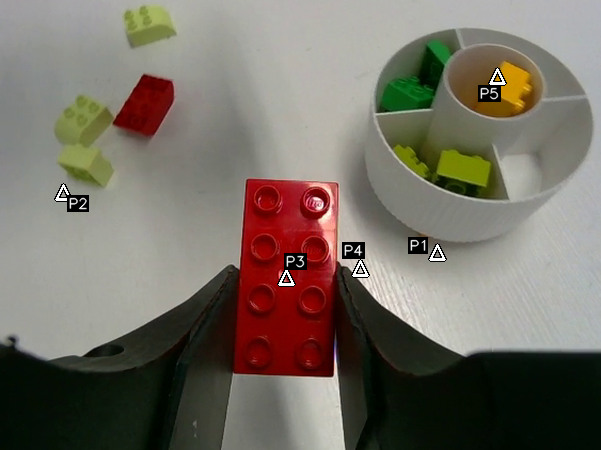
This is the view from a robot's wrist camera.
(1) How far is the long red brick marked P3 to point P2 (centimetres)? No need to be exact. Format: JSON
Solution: {"value_cm": 33}
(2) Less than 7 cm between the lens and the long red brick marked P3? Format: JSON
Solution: {"value": false}
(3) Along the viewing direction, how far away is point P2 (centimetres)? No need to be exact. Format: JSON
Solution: {"value_cm": 38}
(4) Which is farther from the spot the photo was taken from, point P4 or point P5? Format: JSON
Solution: {"value": "point P4"}
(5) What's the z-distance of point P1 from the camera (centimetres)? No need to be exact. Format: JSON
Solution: {"value_cm": 34}
